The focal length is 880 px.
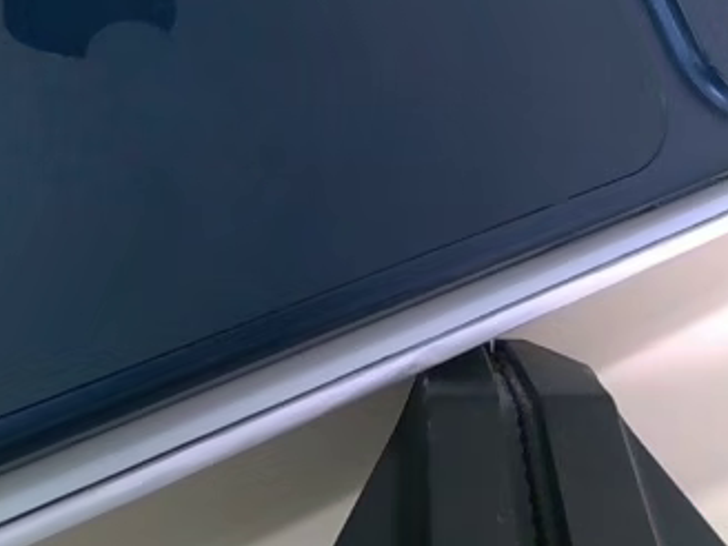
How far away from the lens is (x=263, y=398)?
81 mm

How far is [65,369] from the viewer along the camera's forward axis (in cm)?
7.5

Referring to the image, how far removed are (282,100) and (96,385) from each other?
31 mm

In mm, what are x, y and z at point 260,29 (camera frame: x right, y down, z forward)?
(-10, -23, 86)

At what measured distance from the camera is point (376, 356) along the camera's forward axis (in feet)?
0.28

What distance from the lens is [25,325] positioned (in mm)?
75

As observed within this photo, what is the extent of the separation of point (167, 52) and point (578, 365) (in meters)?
0.05

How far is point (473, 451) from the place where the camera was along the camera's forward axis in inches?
2.78

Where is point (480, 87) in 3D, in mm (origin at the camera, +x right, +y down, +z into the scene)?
(12, -19, 91)

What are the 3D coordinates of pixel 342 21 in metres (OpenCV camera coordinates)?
(-0.002, -0.025, 0.088)

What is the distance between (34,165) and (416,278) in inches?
1.40

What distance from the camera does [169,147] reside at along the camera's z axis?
81mm

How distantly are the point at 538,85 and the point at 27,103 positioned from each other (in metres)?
0.05

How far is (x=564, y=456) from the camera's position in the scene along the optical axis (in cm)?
6.9

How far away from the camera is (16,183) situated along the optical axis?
7.8cm

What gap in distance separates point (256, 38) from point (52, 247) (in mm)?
28

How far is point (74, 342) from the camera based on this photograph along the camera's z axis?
0.247 feet

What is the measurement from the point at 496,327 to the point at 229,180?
30 mm
